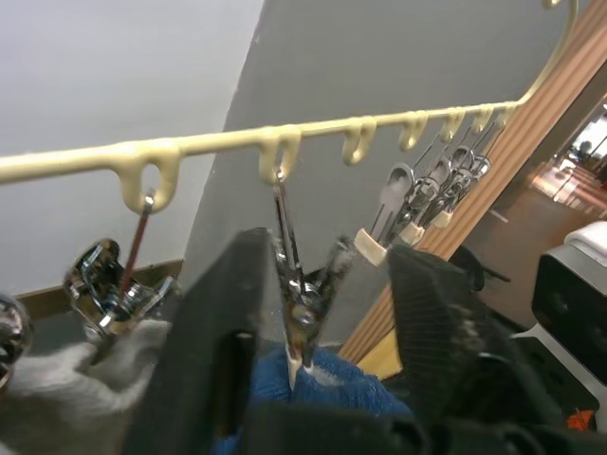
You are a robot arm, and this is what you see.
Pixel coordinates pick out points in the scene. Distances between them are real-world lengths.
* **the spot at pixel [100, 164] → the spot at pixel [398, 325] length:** 8.3 cm
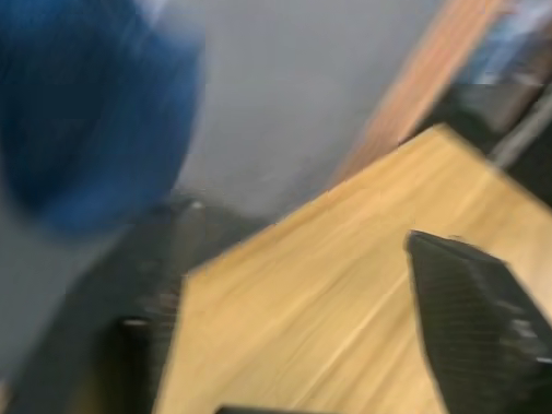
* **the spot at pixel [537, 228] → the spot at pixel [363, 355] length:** 29.8 cm
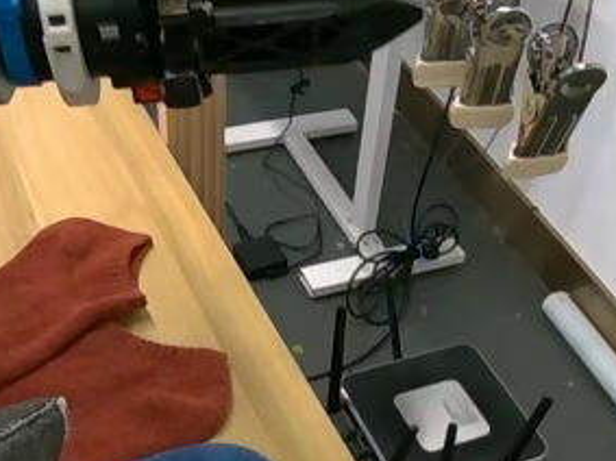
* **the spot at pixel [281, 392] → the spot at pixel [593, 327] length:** 101.9 cm
